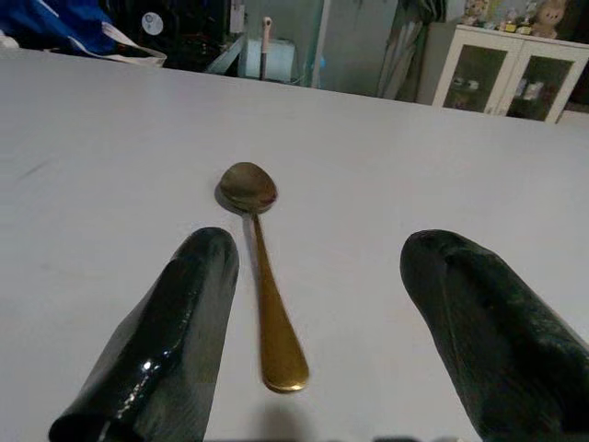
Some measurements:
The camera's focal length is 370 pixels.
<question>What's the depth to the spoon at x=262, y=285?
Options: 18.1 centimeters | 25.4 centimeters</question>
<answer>18.1 centimeters</answer>
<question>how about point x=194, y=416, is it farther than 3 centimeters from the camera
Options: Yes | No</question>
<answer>Yes</answer>
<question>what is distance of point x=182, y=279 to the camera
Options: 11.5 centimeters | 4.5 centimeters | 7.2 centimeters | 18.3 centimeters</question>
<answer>7.2 centimeters</answer>
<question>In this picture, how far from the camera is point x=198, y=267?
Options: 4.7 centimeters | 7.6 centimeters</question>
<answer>7.6 centimeters</answer>
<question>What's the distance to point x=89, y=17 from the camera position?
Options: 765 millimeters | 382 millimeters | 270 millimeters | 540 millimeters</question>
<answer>765 millimeters</answer>
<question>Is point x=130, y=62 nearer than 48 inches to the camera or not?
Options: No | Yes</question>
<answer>Yes</answer>
